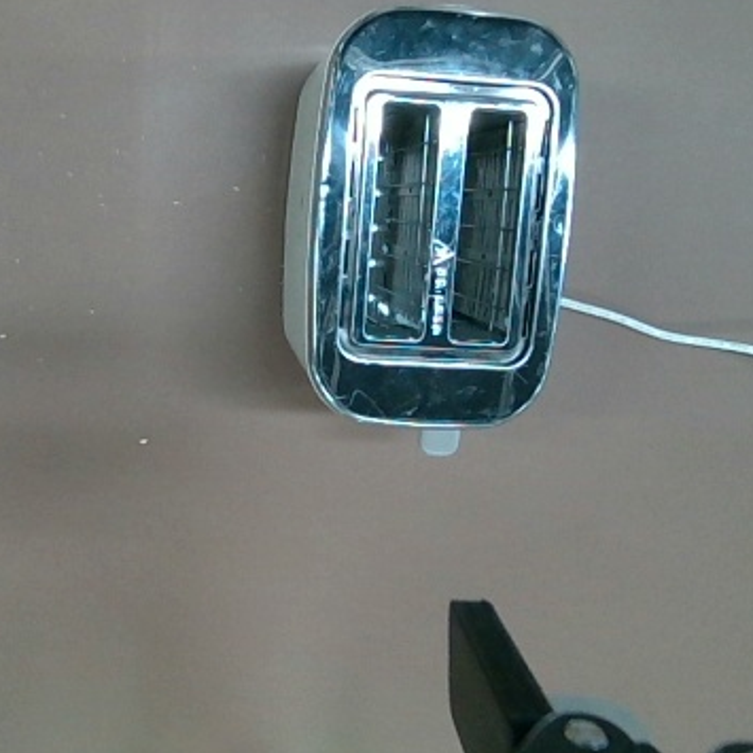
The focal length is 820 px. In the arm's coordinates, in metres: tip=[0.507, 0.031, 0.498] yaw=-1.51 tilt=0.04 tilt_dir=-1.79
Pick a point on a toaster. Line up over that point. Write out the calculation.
Toaster: pixel (429, 204)
Where the gripper would land: (216, 314)
Gap right in the image ~ 0.128 m
Gap up in the image ~ 0.084 m
Image right, in the arm's axes = (cos(yaw), sin(yaw)) = (cos(-1.51), sin(-1.51)) = (0.061, -0.998)
Image up, in the arm's axes = (-sin(yaw), cos(yaw)) = (0.998, 0.061)
Move = gap right * image right + gap up * image up = 0.128 * (0.061, -0.998) + 0.084 * (0.998, 0.061) = (0.092, -0.123) m
Target = tip + move = (0.507, 0.031) + (0.092, -0.123) = (0.599, -0.092) m
Distance to move = sqrt(0.092**2 + (-0.123)**2) = 0.154 m
Lined up already (within 0.02 m)? 0.154 >= 0.02, so no
